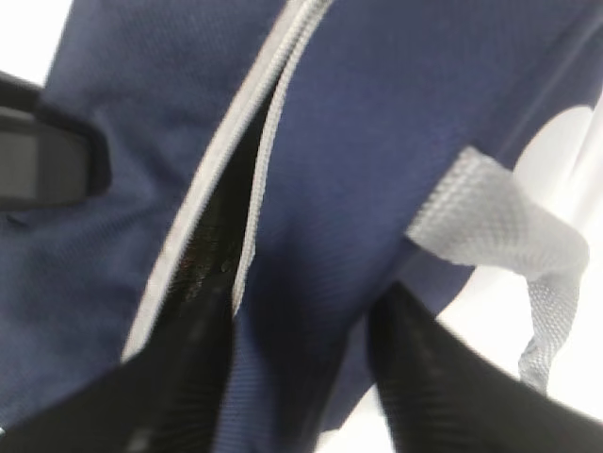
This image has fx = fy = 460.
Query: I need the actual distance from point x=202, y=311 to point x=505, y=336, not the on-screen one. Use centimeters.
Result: 24.4 cm
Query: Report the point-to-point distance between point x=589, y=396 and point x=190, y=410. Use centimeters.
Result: 27.2 cm
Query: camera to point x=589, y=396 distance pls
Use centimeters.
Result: 26.6 cm
